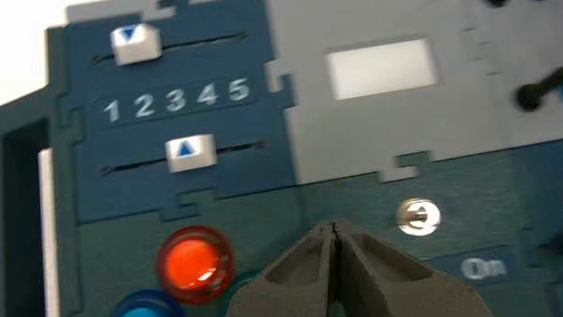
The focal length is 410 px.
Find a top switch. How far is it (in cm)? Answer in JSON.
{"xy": [418, 215], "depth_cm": 17.9}
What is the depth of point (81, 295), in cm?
17.1
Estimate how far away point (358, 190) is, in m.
0.182
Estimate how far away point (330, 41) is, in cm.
19.7
